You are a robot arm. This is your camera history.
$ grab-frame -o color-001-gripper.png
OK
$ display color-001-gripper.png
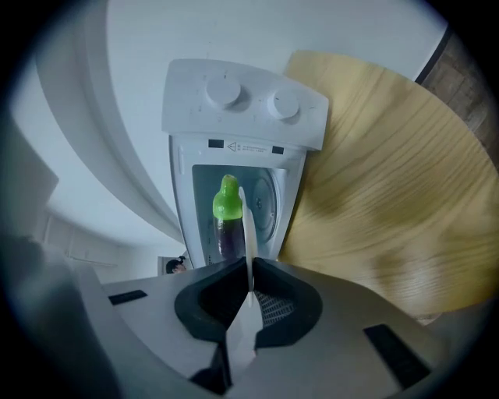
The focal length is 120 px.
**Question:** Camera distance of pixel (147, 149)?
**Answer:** Its depth is about 409 millimetres.

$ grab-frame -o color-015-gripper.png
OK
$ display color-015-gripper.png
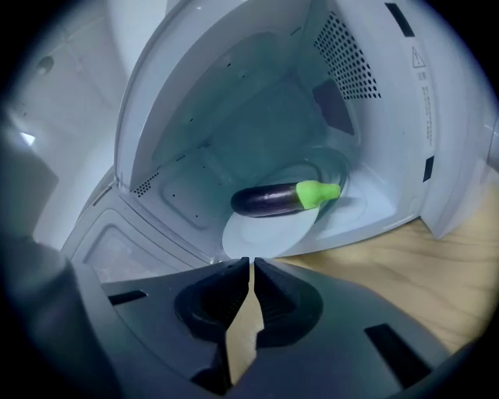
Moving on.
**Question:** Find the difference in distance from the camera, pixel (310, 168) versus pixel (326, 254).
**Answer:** 68 millimetres more distance.

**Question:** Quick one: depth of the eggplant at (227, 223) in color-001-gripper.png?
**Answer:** Estimated at 111 millimetres.

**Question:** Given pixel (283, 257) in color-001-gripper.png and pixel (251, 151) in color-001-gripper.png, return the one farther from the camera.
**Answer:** The farther one is pixel (283, 257) in color-001-gripper.png.

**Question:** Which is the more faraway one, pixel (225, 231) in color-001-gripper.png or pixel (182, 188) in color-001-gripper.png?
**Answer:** Pixel (182, 188) in color-001-gripper.png is deeper.

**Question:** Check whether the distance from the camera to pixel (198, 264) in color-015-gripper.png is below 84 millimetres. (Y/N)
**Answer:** N

